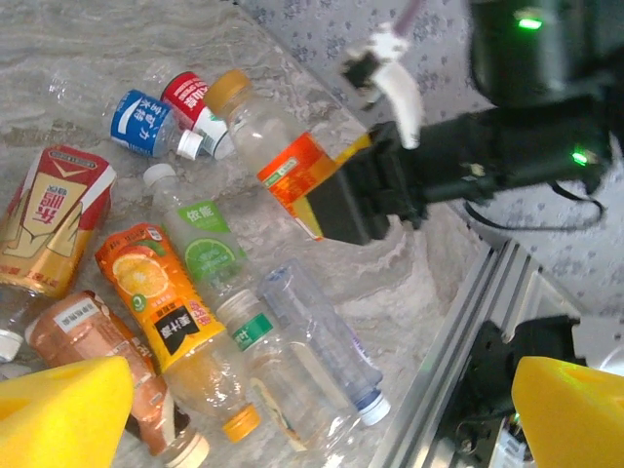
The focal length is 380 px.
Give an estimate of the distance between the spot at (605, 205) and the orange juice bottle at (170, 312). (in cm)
64.6 centimeters.
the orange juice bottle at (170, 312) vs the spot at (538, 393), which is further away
The orange juice bottle at (170, 312).
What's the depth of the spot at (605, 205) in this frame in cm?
59.1 centimeters.
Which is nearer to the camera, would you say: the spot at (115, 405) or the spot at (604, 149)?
The spot at (115, 405).
